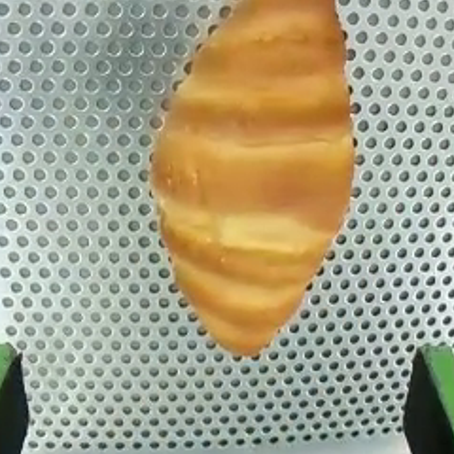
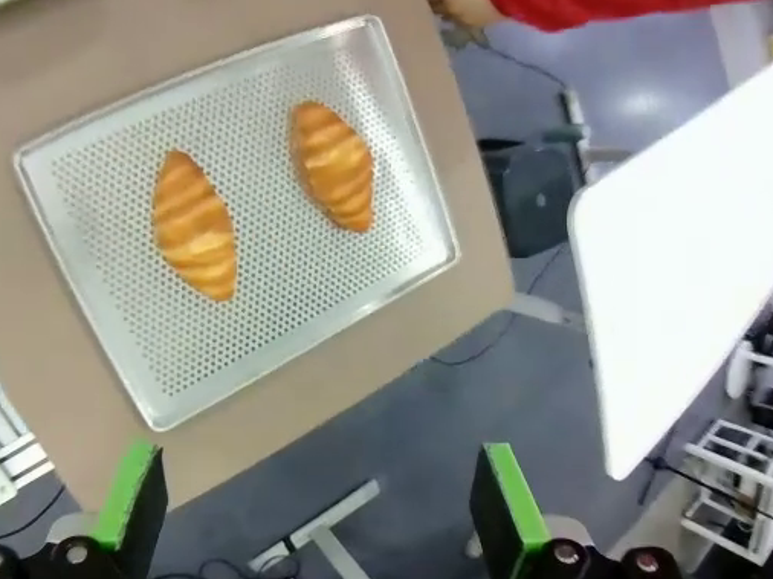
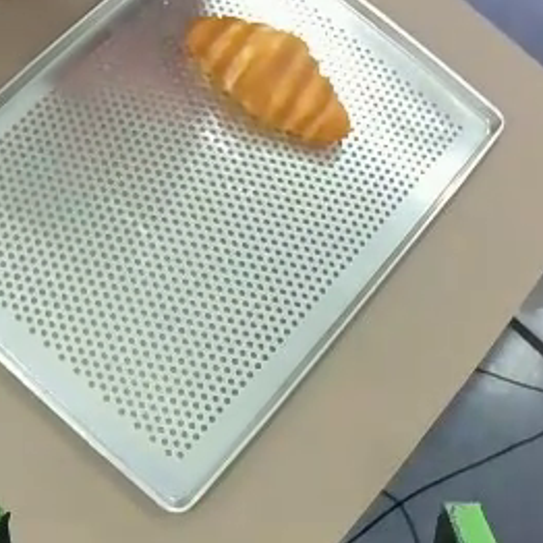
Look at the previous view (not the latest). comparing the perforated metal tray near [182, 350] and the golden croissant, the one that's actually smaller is the golden croissant.
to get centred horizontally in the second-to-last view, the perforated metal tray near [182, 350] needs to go right.
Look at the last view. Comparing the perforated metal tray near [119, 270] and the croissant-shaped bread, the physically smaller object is the croissant-shaped bread.
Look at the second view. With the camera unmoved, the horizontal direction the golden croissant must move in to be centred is right.
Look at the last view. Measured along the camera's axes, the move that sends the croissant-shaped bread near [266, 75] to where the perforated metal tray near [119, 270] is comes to 10.4 centimetres to the left, 14.1 centimetres down and 0.0 centimetres back.
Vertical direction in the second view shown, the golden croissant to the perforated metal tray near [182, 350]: down.
